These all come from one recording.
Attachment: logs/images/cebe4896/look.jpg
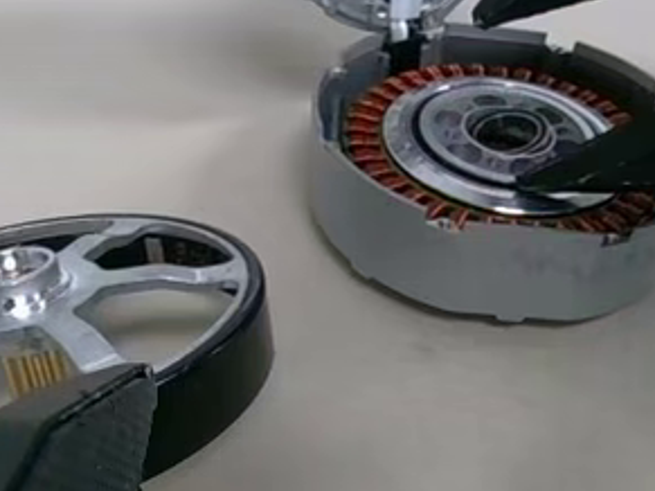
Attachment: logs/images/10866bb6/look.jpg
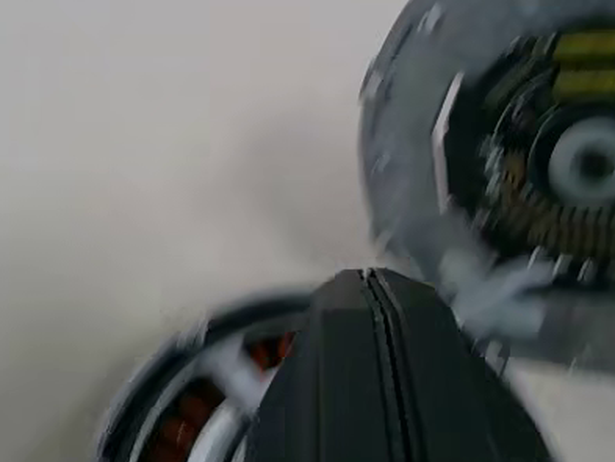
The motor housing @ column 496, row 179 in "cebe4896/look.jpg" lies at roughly 19.4 centimetres from the camera.
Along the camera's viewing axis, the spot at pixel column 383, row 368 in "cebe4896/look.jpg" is 17.6 centimetres out.
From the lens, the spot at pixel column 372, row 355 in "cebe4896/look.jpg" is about 17.9 centimetres away.
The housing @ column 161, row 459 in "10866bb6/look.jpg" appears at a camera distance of 11.5 centimetres.
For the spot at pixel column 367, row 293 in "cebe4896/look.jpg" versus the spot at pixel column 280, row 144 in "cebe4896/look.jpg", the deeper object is the spot at pixel column 280, row 144 in "cebe4896/look.jpg".
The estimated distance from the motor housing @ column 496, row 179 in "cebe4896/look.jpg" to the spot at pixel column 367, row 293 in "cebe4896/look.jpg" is 3.8 centimetres.
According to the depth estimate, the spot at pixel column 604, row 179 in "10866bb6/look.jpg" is 11.6 centimetres from the camera.
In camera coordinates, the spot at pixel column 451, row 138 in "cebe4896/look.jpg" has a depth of 20.5 centimetres.
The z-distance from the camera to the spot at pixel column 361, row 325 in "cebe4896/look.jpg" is 18.7 centimetres.
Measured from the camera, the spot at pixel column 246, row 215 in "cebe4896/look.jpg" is 21.7 centimetres away.
